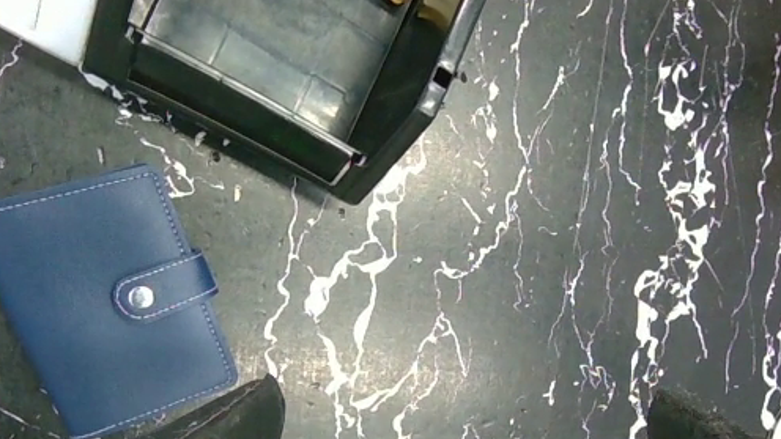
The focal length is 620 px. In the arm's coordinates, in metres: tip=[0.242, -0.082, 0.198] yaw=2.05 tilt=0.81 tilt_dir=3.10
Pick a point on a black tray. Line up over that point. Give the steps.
Black tray: at (247, 32)
Where the gripper would land: (296, 288)
Error right in the image: about -0.016 m
Error up in the image: about 0.120 m
Image right, in the arm's axes = (cos(yaw), sin(yaw)) = (cos(2.05), sin(2.05)) = (-0.461, 0.887)
Image up, in the arm's axes = (-sin(yaw), cos(yaw)) = (-0.887, -0.461)
Move = error right * image right + error up * image up = -0.016 * (-0.461, 0.887) + 0.120 * (-0.887, -0.461) = (-0.099, -0.070) m
Target = tip + move = (0.242, -0.082) + (-0.099, -0.070) = (0.143, -0.152) m
Distance to move = sqrt((-0.099)^2 + (-0.070)^2) = 0.121 m
Lined up already (within 0.02 m)? 0.121 >= 0.02, so no
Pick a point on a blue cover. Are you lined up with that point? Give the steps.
Blue cover: at (104, 288)
Where the gripper would land: (296, 288)
Error right in the image: about -0.084 m
Error up in the image: about 0.008 m
Image right, in the arm's axes = (cos(yaw), sin(yaw)) = (cos(2.05), sin(2.05)) = (-0.461, 0.887)
Image up, in the arm's axes = (-sin(yaw), cos(yaw)) = (-0.887, -0.461)
Move = error right * image right + error up * image up = -0.084 * (-0.461, 0.887) + 0.008 * (-0.887, -0.461) = (0.032, -0.078) m
Target = tip + move = (0.242, -0.082) + (0.032, -0.078) = (0.274, -0.160) m
Distance to move = sqrt(0.032^2 + (-0.078)^2) = 0.084 m
Lined up (within 0.02 m)? 0.084 >= 0.02, so no
